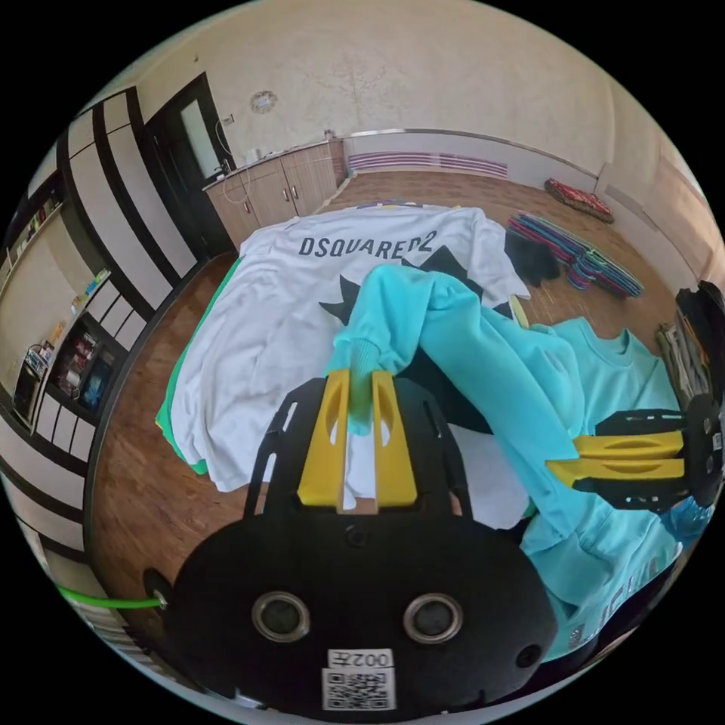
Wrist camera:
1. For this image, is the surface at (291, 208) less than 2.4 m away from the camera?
Yes
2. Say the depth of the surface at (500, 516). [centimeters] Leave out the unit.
16.6
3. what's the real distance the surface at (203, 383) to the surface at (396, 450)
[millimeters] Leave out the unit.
311
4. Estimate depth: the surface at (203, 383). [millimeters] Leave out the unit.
261
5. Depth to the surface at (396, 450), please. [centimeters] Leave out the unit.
7.6
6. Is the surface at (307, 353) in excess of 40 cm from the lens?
No
